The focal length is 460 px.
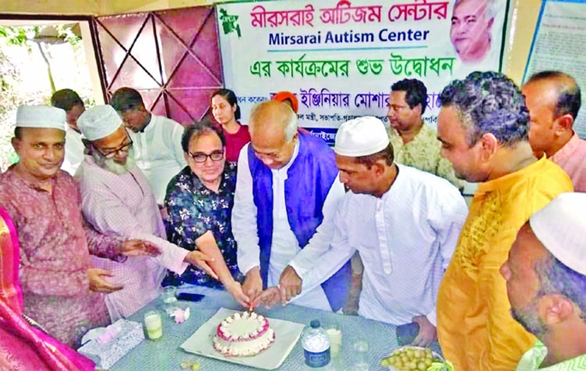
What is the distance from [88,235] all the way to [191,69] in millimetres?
728

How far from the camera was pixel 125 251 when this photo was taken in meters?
1.74

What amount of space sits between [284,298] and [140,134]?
814 millimetres

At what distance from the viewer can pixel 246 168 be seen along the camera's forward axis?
1629mm

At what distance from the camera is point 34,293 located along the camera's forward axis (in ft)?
5.31

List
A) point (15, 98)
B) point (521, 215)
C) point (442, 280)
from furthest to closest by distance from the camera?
point (15, 98) > point (442, 280) > point (521, 215)

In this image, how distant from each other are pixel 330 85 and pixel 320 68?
6 centimetres

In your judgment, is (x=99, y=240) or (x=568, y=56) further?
(x=99, y=240)

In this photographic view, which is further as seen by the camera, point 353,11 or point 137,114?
point 137,114

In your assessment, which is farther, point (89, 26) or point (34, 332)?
point (89, 26)

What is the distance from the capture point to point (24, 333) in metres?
1.48

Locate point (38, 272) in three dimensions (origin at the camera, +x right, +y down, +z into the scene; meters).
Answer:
(-0.90, 0.31, 1.61)

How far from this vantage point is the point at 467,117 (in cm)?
111

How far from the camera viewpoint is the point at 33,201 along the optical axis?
1.58 meters

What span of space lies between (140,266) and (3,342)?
50cm

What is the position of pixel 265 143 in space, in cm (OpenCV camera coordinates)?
(-9, -14, 151)

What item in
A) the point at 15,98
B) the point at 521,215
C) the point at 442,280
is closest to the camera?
the point at 521,215

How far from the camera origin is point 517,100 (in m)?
1.12

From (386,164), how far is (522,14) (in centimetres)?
54

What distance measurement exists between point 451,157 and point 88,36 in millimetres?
1446

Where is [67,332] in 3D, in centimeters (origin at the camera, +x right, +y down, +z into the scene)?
(-84, 55, 171)

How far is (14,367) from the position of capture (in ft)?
4.81

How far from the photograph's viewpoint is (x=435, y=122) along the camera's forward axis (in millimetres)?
1326
